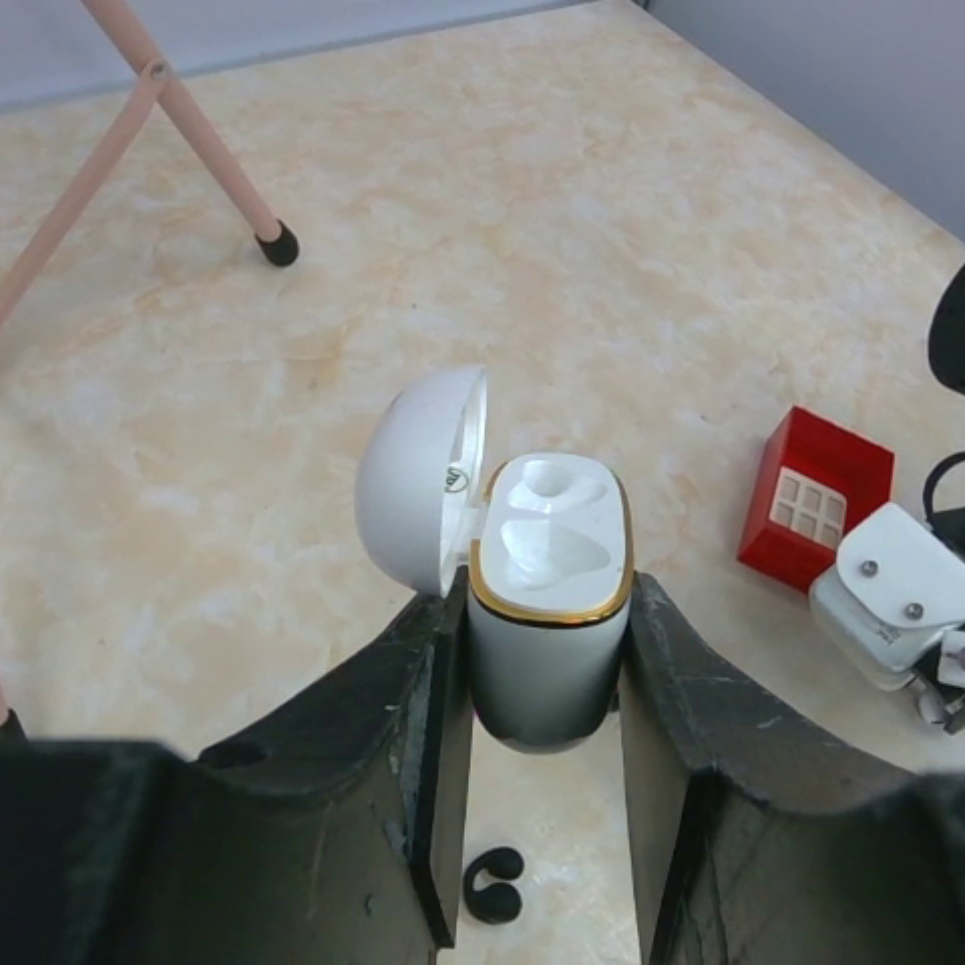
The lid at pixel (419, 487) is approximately eighteen millimetres in width.
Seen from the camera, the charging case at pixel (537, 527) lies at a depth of one hundred twenty-one millimetres.
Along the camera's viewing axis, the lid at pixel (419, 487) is one hundred fifteen millimetres out.
